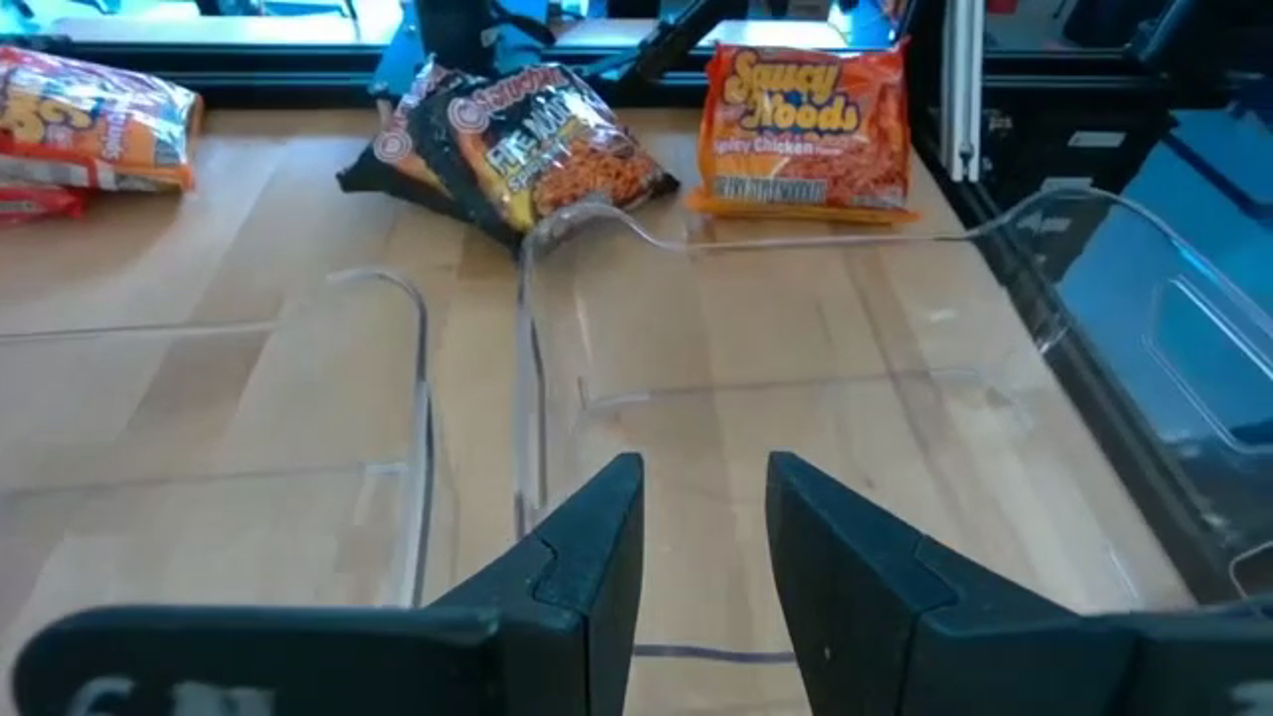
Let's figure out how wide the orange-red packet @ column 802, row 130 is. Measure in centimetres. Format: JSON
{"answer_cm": 12.8}

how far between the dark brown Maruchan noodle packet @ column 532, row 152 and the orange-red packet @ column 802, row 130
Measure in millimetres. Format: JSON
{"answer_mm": 164}

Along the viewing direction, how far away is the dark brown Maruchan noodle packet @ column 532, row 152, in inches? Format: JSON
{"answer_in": 14.6}

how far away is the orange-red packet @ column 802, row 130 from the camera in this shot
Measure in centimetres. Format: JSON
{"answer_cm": 39.1}

